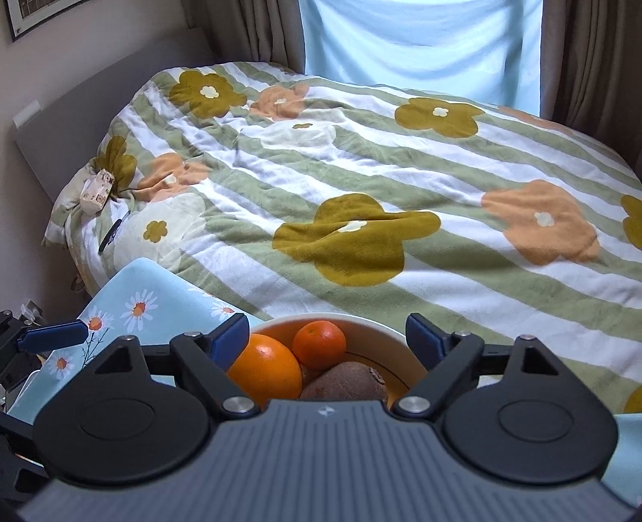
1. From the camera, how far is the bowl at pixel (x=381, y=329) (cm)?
20.2 cm.
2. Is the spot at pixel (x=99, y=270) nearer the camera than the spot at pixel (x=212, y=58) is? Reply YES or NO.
YES.
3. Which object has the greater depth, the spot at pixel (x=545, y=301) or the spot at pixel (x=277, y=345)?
The spot at pixel (x=545, y=301).
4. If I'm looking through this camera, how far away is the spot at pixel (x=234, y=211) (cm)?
67.4 cm.
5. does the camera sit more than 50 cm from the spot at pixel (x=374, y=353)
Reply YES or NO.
NO.
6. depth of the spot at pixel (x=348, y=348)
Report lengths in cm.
21.5 cm.
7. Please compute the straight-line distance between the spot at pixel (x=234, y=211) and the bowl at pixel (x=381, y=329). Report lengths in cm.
55.4 cm.
